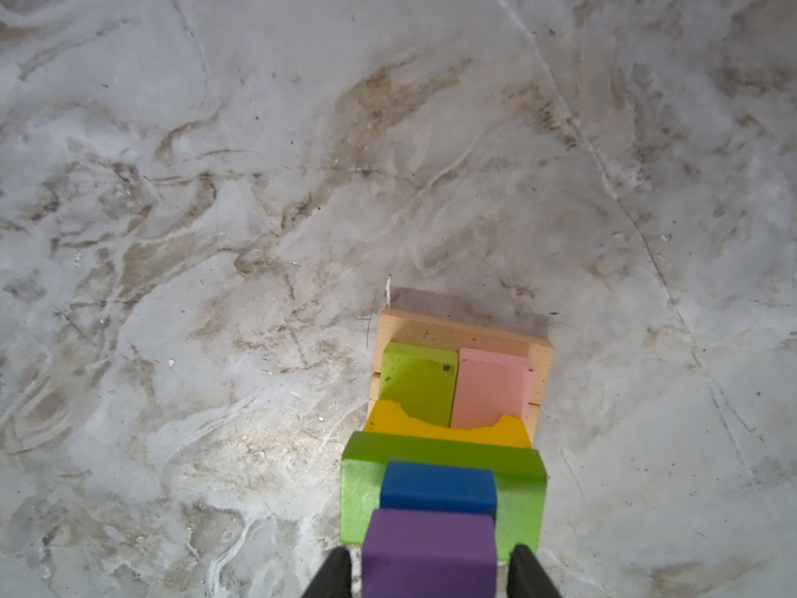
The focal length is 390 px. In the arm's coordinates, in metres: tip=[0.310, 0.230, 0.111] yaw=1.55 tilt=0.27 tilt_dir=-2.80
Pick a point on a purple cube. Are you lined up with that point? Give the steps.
Purple cube: at (429, 554)
Spot straight below the gripper: (426, 567)
Gap right in the image ≈ 0.002 m
Gap up in the image ≈ 0.011 m
Image right, in the arm's axes = (cos(yaw), sin(yaw)) = (cos(1.55), sin(1.55)) = (0.021, 1.000)
Image up, in the arm's axes = (-sin(yaw), cos(yaw)) = (-1.000, 0.021)
Move = gap right × image right + gap up × image up = 0.002 × (0.021, 1.000) + 0.011 × (-1.000, 0.021) = (-0.011, 0.002) m
Goal = tip + move = (0.310, 0.230) + (-0.011, 0.002) = (0.299, 0.232) m
Length of the move = √((-0.011)² + 0.002²) = 0.011 m
Lined up (within 0.02 m)? 0.011 < 0.02, so yes
